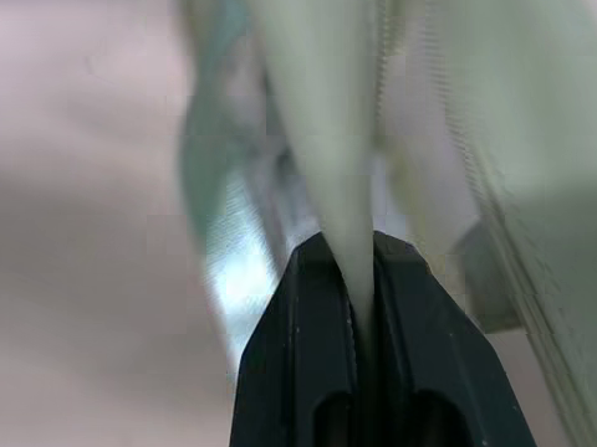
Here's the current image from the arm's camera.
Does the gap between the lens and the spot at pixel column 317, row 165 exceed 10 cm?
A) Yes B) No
B
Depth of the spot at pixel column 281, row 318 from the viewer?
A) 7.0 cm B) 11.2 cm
A
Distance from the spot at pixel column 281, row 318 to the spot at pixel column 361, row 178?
2.3 cm
